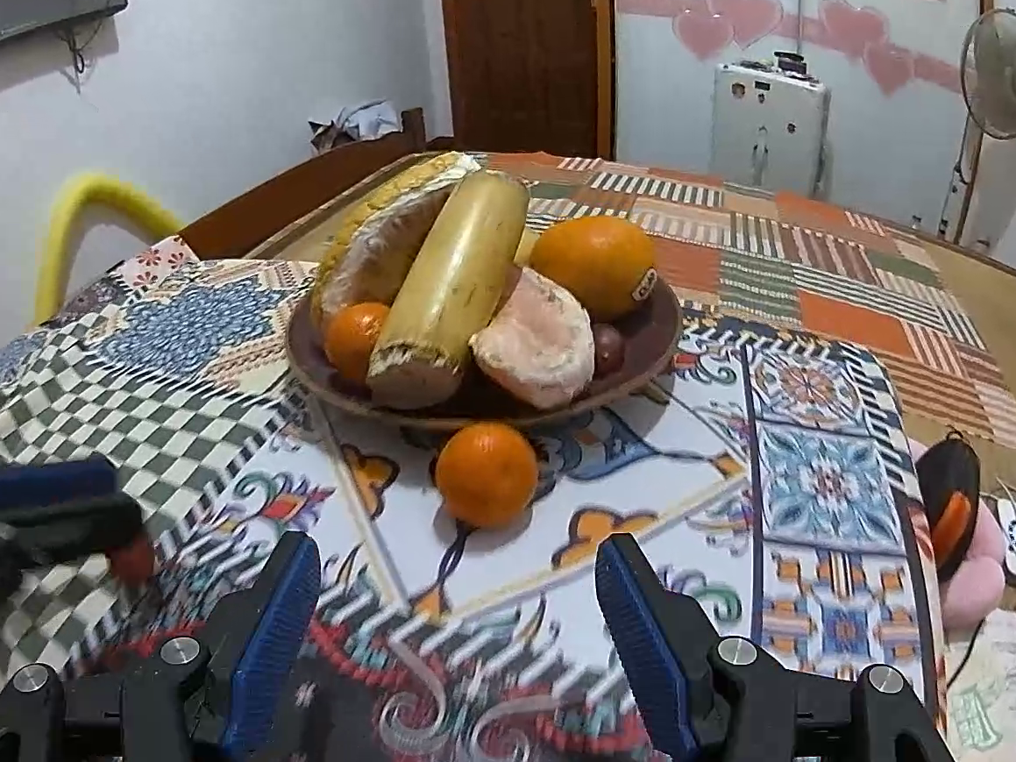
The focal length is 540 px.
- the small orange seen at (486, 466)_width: 33 mm
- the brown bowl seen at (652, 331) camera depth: 241 mm
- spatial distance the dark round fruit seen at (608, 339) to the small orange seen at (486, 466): 90 mm
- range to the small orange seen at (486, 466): 170 mm
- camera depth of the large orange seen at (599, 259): 237 mm
